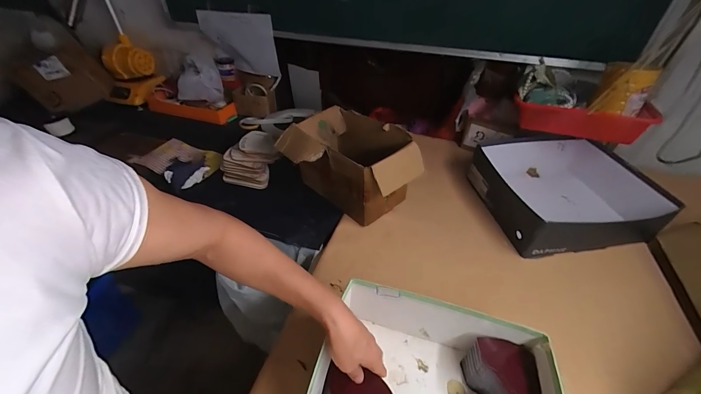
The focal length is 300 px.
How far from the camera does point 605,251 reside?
69.9 cm

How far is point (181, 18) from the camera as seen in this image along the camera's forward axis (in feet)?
3.63

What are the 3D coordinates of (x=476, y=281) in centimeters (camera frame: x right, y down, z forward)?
(27.3, 18.3, 65.0)

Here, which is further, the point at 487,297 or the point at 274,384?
the point at 487,297

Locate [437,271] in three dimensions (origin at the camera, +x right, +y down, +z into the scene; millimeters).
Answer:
(189, 163, 652)

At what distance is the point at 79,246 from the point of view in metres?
0.18

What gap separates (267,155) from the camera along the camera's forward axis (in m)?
0.82

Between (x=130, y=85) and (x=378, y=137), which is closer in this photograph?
(x=378, y=137)

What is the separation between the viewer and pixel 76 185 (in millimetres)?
181

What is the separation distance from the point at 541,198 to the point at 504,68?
40.4 cm

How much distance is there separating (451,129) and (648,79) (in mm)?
505

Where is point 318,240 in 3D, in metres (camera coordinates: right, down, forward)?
(-0.076, 0.103, 0.703)

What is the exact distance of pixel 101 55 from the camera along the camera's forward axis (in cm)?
123.7

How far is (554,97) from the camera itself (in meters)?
0.79

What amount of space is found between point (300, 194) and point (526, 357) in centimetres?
60.2

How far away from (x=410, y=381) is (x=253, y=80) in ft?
3.66

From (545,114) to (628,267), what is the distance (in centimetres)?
39.8

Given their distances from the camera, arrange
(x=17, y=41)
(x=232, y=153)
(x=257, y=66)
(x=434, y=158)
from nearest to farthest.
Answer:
(x=232, y=153)
(x=434, y=158)
(x=257, y=66)
(x=17, y=41)

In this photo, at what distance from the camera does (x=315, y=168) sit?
0.75 metres

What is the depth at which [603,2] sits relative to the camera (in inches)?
38.67

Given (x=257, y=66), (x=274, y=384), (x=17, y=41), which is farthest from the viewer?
(x=17, y=41)

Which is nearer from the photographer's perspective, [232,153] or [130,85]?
[232,153]

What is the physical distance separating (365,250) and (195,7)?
1049 millimetres
